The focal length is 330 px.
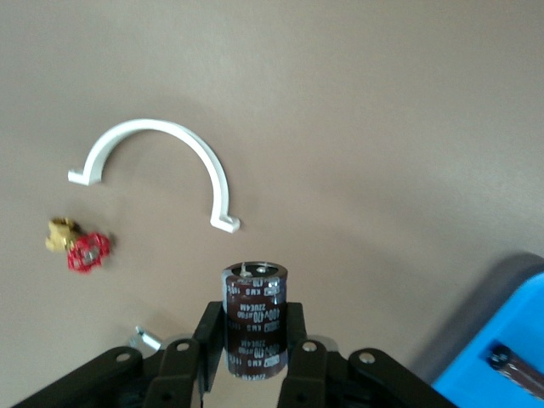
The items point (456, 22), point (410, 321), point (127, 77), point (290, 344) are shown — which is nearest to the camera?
point (290, 344)

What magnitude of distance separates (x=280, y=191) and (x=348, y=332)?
19.1cm

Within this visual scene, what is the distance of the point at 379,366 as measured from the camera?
0.104m

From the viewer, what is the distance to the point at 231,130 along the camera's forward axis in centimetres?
35.6

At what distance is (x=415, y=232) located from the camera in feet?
1.171

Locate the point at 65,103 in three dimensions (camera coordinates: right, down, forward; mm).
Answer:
(-240, -119, 374)

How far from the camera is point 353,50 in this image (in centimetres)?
32.2

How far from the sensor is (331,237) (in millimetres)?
371

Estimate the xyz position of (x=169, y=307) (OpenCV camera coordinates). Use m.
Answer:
(-0.135, 0.128, 0.421)

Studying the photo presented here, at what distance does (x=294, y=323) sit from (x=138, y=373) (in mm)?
62

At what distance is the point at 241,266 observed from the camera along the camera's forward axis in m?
0.155

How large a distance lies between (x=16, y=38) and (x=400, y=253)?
48.7 cm

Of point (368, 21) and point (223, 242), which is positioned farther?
point (223, 242)

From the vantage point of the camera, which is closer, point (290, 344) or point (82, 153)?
point (290, 344)

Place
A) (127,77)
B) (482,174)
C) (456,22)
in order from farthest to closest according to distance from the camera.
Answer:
(127,77) → (482,174) → (456,22)

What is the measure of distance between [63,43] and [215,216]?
25.2 centimetres

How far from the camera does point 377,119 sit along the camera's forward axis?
0.334 metres

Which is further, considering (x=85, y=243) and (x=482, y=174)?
(x=85, y=243)

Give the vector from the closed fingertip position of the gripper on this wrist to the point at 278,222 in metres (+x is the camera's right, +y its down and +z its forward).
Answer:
(0.014, -0.046, 0.210)

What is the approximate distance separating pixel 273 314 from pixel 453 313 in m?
0.319

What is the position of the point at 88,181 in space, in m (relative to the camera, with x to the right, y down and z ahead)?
(-0.209, -0.029, 0.367)

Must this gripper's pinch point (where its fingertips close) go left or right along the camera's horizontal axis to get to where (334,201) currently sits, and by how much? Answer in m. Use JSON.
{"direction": "right", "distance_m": 0.075}

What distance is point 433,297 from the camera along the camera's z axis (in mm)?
372

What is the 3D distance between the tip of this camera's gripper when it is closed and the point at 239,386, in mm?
327

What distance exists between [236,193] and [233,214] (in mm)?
25

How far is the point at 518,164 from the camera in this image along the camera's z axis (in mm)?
327

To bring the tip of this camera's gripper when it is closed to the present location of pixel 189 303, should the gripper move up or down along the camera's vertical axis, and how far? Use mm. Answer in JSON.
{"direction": "down", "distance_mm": 58}
